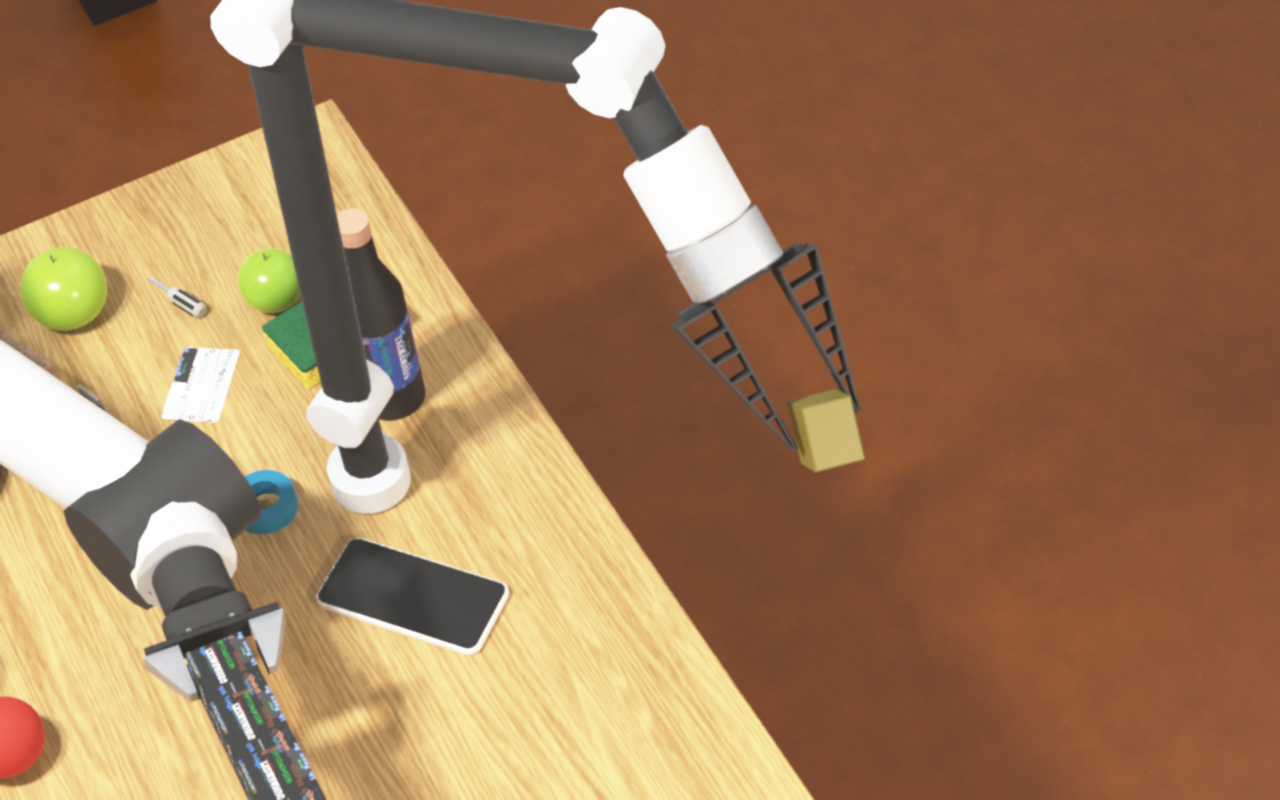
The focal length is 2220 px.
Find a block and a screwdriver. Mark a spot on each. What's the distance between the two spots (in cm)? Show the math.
Block: at (826, 430), depth ≈ 161.1 cm
Screwdriver: at (182, 299), depth ≈ 211.4 cm
Gap across the image ≈ 58.2 cm
Depth gap = 211.4 − 161.1 = 50.3 cm
Straight-line distance = √(gap across the image² + depth gap²) = √(58.2² + 50.3²) = 76.9 cm
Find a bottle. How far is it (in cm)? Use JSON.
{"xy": [382, 316], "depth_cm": 191.8}
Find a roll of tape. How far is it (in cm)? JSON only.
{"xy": [282, 506], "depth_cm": 194.6}
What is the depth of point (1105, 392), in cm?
296.1
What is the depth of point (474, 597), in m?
1.884
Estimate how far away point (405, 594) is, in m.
1.891
